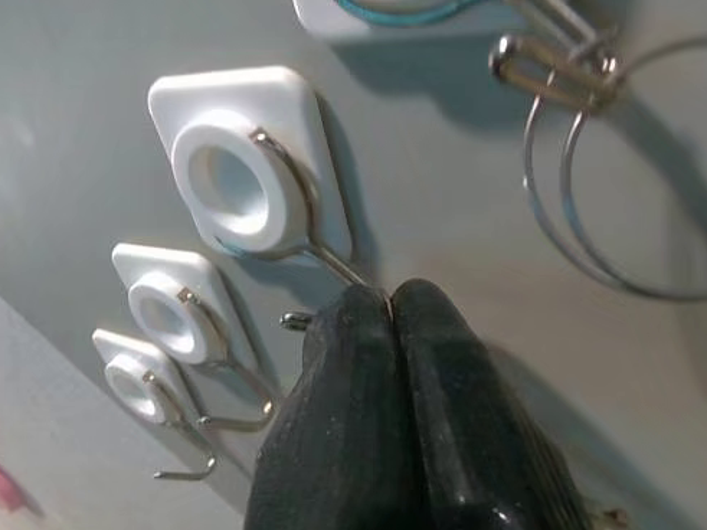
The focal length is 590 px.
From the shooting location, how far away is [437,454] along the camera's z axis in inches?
2.40

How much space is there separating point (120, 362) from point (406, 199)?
0.473 feet

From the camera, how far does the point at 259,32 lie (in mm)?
101

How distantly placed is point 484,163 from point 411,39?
2.2 centimetres

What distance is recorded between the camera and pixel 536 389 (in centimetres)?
11.3

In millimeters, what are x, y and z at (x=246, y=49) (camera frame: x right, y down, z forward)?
(-19, -39, 105)

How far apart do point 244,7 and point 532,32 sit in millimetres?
51

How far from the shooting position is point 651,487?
11.2 cm

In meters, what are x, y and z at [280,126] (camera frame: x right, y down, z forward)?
(-0.013, -0.025, 0.106)

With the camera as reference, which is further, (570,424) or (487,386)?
(570,424)

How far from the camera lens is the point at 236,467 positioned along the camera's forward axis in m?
0.209

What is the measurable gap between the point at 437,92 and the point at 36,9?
3.93 inches

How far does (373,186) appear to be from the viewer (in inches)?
4.16

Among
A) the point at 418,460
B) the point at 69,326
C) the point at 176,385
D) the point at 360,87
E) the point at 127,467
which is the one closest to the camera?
the point at 418,460

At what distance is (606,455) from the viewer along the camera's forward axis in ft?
0.375

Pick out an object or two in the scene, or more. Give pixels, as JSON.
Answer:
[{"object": "thin wire ring", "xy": [625, 180]}]

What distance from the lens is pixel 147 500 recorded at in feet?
1.044

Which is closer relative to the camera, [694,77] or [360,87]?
[694,77]
